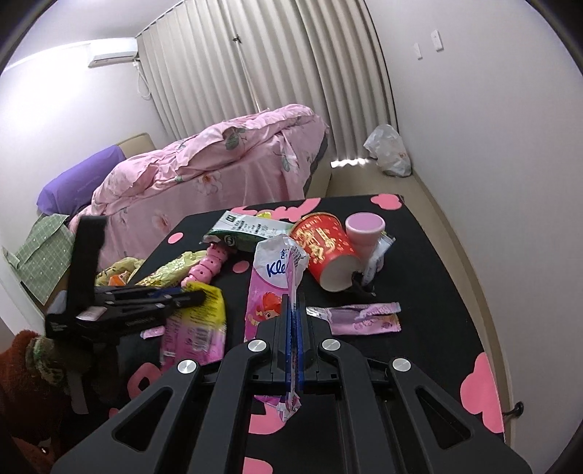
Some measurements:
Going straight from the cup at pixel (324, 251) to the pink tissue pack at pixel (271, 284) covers 11 centimeters.
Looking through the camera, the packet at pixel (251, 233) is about 32 centimeters away.
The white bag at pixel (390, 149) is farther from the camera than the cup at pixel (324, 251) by 135 centimeters.
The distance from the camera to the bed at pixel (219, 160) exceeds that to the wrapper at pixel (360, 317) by 39 centimeters.
